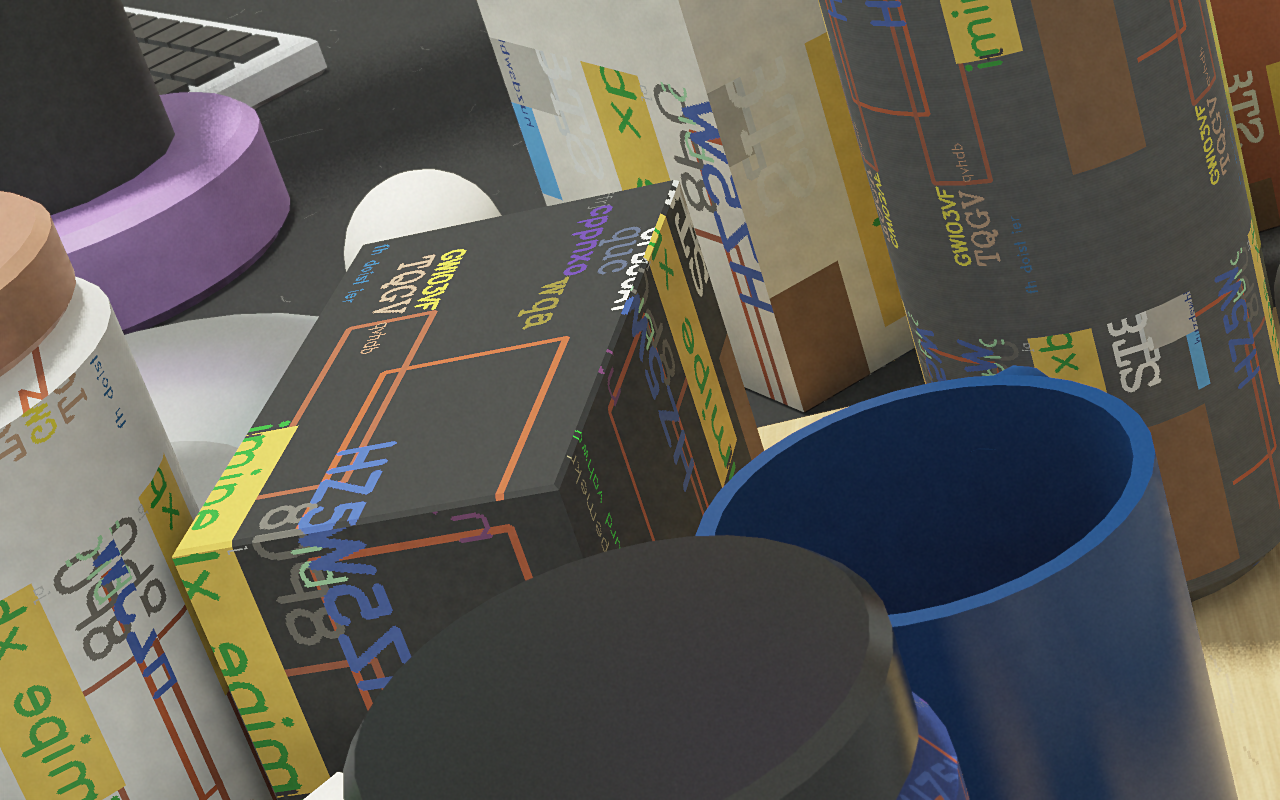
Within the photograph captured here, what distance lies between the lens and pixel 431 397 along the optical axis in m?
0.460

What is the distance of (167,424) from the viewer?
657 millimetres

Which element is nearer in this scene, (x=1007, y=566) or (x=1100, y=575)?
(x=1100, y=575)

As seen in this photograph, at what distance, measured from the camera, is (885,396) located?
1.299 feet

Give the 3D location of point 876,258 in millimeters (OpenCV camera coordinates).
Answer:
(53, -31, 574)

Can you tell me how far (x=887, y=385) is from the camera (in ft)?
1.888

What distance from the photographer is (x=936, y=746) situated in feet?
0.920

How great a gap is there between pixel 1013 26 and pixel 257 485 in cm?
15.1

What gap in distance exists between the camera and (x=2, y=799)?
0.429 meters

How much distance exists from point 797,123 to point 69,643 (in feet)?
0.678

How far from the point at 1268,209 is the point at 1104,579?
10.34 inches

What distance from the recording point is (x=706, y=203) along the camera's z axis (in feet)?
1.856

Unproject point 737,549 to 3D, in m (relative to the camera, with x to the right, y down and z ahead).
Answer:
(0.011, 0.017, 0.293)

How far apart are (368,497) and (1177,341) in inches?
5.46

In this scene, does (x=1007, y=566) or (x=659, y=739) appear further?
(x=1007, y=566)

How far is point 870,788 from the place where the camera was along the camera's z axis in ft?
0.857

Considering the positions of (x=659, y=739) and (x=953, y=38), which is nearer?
(x=659, y=739)
